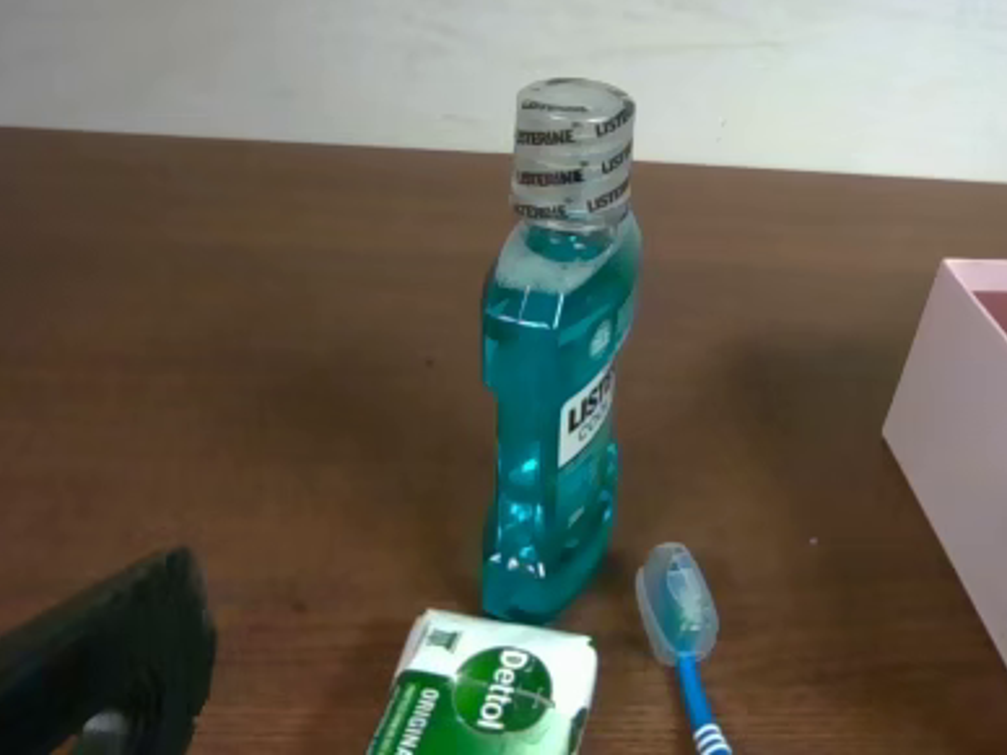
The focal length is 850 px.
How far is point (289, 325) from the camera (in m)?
0.416
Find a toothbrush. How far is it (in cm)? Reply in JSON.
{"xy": [670, 590], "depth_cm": 27.7}
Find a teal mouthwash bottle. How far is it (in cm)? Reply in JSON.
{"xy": [567, 263], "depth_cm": 22.4}
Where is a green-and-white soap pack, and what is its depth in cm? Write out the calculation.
Location: (494, 686)
Endpoints: (396, 681), (588, 713)
Span in the image = √((588 - 396)² + (713 - 681)²) = 195 px
True span ≈ 5.3 cm
Depth = focal length × true span / span in the image = 850 × 5.3 / 195 = 23.1 cm
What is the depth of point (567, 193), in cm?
21.7
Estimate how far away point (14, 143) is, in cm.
56.1
